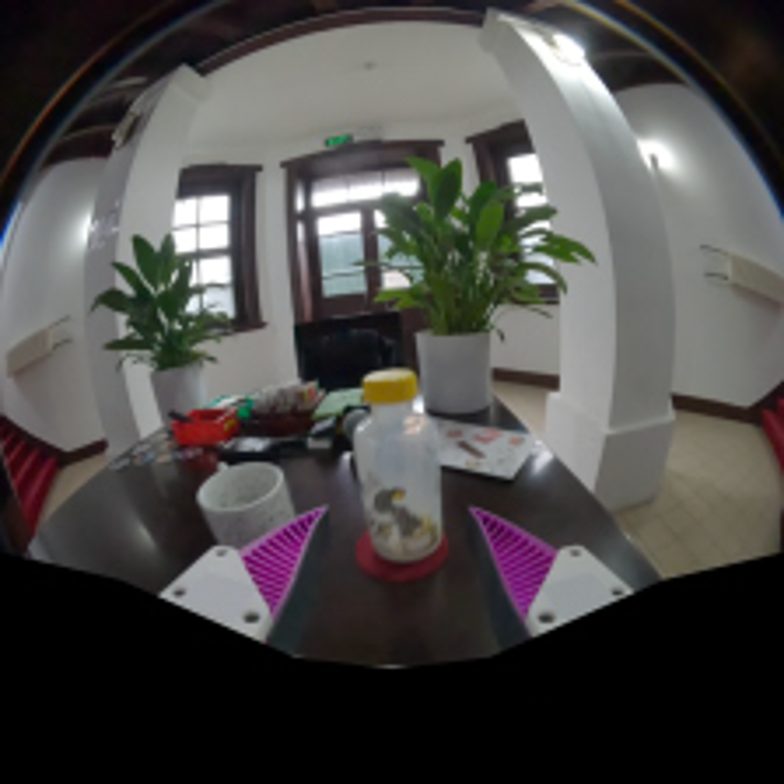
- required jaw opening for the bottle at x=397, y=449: 62 mm
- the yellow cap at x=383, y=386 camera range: 215 mm
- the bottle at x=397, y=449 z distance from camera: 217 mm
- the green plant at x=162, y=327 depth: 560 mm
